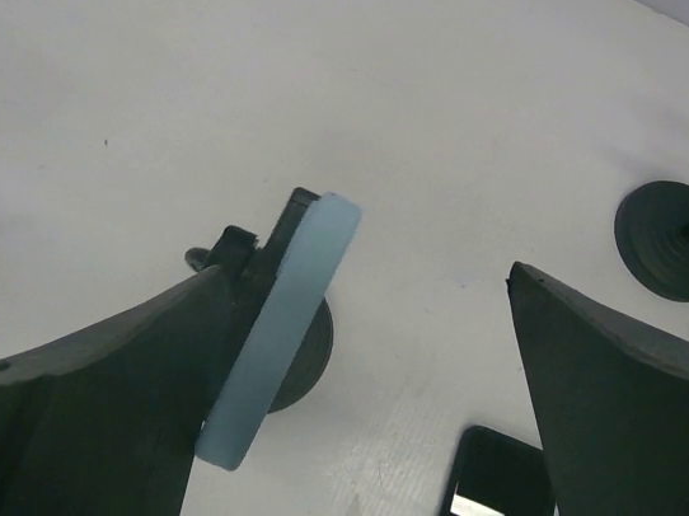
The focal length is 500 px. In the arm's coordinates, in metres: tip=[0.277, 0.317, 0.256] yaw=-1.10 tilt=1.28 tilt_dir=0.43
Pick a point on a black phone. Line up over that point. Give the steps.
Black phone: at (497, 478)
Where the gripper would land: (330, 364)
Gap right in the picture: about 0.122 m
Gap up in the picture: about -0.078 m
Picture right, in the arm's axes = (cos(yaw), sin(yaw)) = (cos(-1.10), sin(-1.10)) = (0.454, -0.891)
Picture up, in the arm's axes = (-sin(yaw), cos(yaw)) = (0.891, 0.454)
Move = gap right * picture right + gap up * picture up = 0.122 * (0.454, -0.891) + (-0.078) * (0.891, 0.454) = (-0.014, -0.144) m
Goal = tip + move = (0.277, 0.317) + (-0.014, -0.144) = (0.263, 0.173) m
Distance to move = sqrt((-0.014)^2 + (-0.144)^2) = 0.145 m
Lined up already (within 0.02 m)? 0.145 >= 0.02, so no
